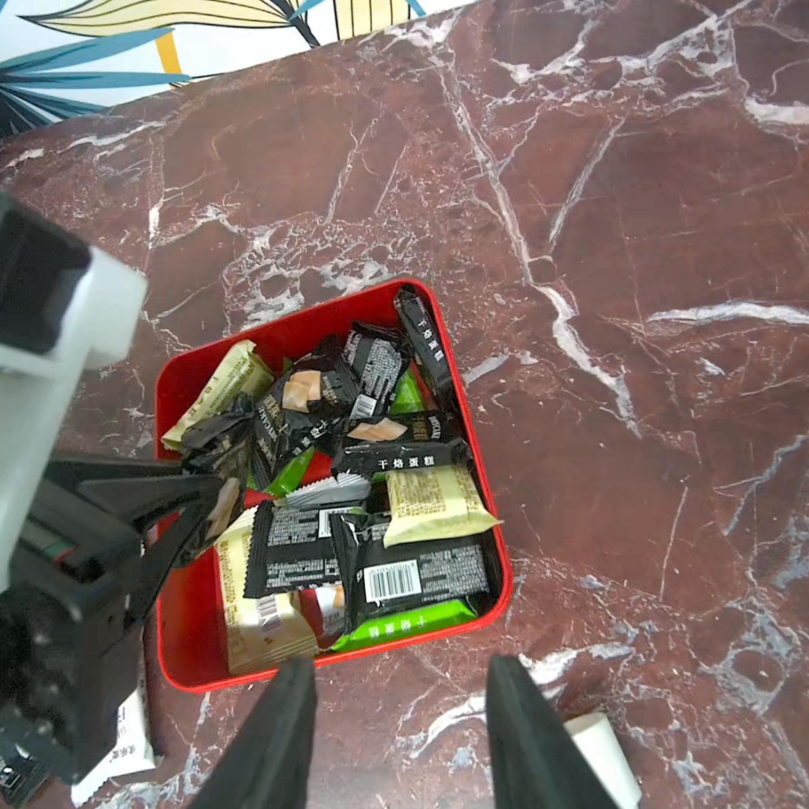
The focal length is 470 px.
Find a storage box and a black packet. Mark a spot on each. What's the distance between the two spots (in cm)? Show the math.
Storage box: pixel (193, 633), depth: about 27.4 cm
Black packet: pixel (429, 445), depth: about 24.4 cm
Difference across the image: about 17.2 cm
Depth difference = 27.4 - 24.4 = 3.0 cm
Distance = sqrt(difference across the image^2 + depth difference^2) = sqrt(17.2^2 + 3.0^2) = 17.5 cm
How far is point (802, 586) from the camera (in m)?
0.239
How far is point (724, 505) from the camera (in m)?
0.258
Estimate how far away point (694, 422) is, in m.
0.275
